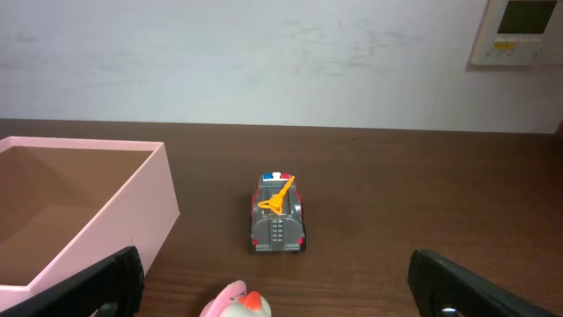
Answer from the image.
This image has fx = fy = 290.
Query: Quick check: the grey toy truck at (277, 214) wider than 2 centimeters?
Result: Yes
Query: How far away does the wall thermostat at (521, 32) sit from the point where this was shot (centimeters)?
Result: 50.0 centimeters
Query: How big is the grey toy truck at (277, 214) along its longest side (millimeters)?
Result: 83 millimeters
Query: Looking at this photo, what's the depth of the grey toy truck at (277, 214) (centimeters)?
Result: 27.4 centimeters
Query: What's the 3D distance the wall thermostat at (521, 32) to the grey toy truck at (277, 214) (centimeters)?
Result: 55.9 centimeters
